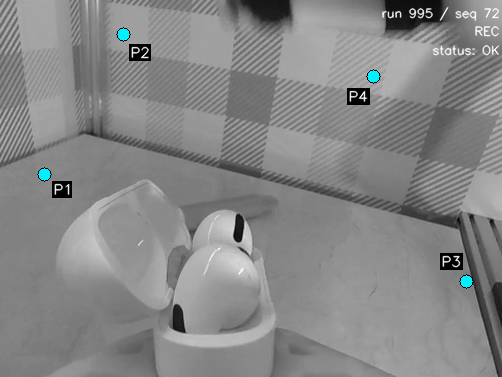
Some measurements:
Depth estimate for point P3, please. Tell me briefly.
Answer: Point P3 appears at a camera distance of 525 mm.
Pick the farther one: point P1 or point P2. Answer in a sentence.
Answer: In this photo, of point P1 and point P2, the more distant one is point P2.
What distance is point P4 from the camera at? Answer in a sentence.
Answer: The camera sees point P4 at a depth of 688 mm.
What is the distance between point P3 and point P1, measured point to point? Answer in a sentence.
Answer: A straight line from point P3 to point P1 would be 623 mm long.
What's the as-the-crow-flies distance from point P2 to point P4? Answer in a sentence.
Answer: The distance from point P2 to point P4 is 482 mm.
